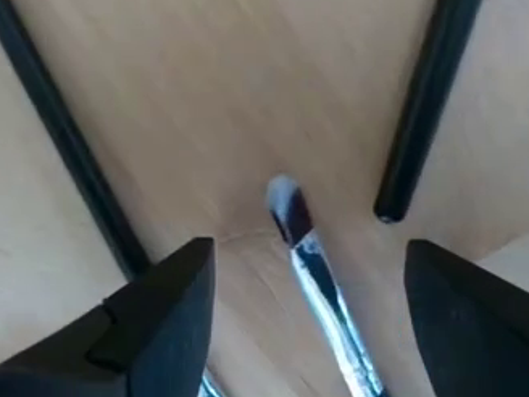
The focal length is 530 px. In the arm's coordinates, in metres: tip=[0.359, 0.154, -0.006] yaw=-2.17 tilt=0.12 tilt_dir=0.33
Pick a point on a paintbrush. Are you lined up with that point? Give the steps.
Paintbrush: pixel (321, 297)
Spot straight below the gripper: (317, 253)
Gap right in the image: about 0.001 m
Gap up in the image: about -0.010 m
Image right, in the arm's axes = (cos(yaw), sin(yaw)) = (cos(-2.17), sin(-2.17)) = (-0.564, -0.826)
Image up, in the arm's axes = (-sin(yaw), cos(yaw)) = (0.826, -0.564)
Move = gap right * image right + gap up * image up = 0.001 * (-0.564, -0.826) + (-0.010) * (0.826, -0.564) = (-0.009, 0.005) m
New position = tip + move = (0.359, 0.154) + (-0.009, 0.005) = (0.350, 0.159) m
Distance to move = sqrt((-0.009)^2 + 0.005^2) = 0.010 m
Lined up (within 0.02 m)? 0.010 < 0.02, so yes
